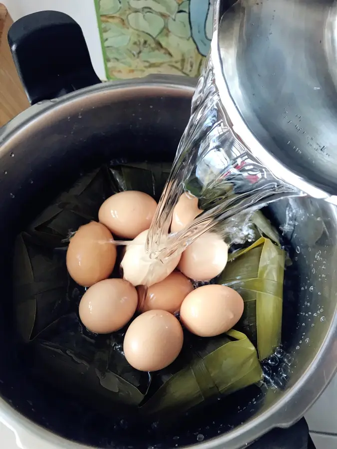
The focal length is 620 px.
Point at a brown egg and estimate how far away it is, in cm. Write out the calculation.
Position in the image: (91, 254)
Edges: (84, 286), (97, 223)
Size in the image = sqrt((97 - 84)^2 + (286 - 223)^2) = 64 px
Actual size ≈ 5.5 cm
Distance from the camera = focal length * actual size / size in the image = 620 * 5.5 / 64 = 53.3 cm
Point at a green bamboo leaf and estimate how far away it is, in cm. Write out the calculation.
Position in the image: (258, 292)
Edges: (253, 243), (264, 357)
Size in the image = sqrt((264 - 253)^2 + (357 - 243)^2) = 115 px
Actual size ≈ 9.8 cm
Distance from the camera = focal length * actual size / size in the image = 620 * 9.8 / 115 = 52.8 cm
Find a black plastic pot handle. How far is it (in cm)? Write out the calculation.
Position in the image: (51, 55)
Edges: (28, 16), (71, 91)
Size in the image = sqrt((71 - 28)^2 + (91 - 16)^2) = 86 px
Actual size ≈ 6.6 cm
Distance from the camera = focal length * actual size / size in the image = 620 * 6.6 / 86 = 47.6 cm
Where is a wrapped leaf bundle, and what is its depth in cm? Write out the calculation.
Position in the image: (87, 364)
Edges: (37, 337), (144, 396)
Size in the image = sqrt((144 - 37)^2 + (396 - 337)^2) = 122 px
Actual size ≈ 10.1 cm
Distance from the camera = focal length * actual size / size in the image = 620 * 10.1 / 122 = 51.3 cm
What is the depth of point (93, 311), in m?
0.51
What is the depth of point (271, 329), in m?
0.51
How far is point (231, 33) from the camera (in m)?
0.38
